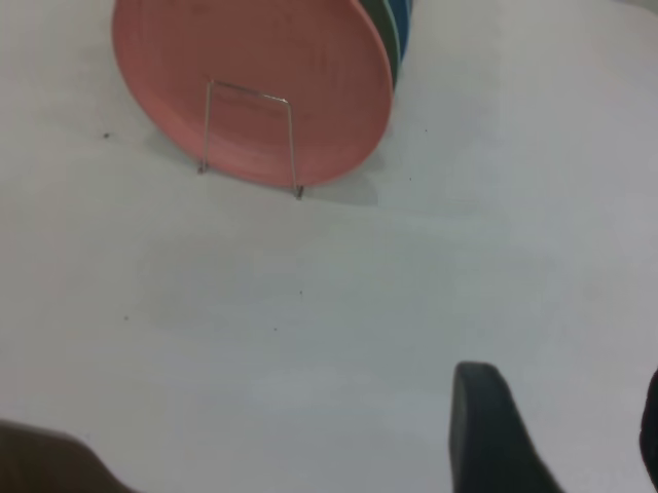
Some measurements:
Input: Does point (x=376, y=114) sit beyond the 950 mm mark from the camera? Yes or no?
Output: no
Input: I'd like to know the distance between point (x=643, y=102) and the plate rack at (x=249, y=90). Not visible? Then just say "unknown".
Output: about 388 mm
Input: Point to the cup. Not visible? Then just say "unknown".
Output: unknown
Input: How far does point (x=608, y=270) sit from point (x=267, y=423)?
Output: about 296 mm
